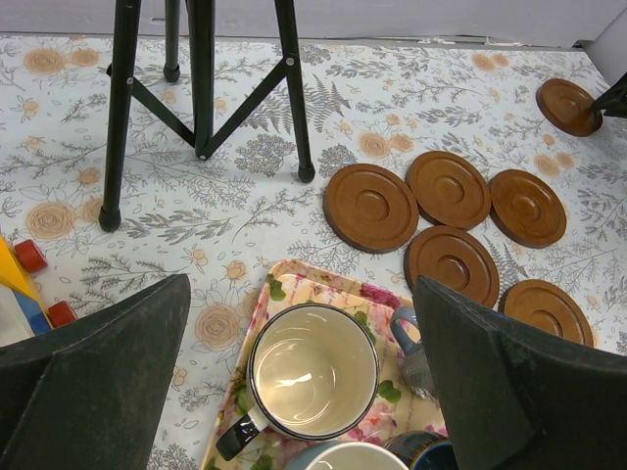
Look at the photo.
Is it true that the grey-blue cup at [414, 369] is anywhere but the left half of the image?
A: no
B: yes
B
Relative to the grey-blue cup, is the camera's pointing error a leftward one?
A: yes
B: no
A
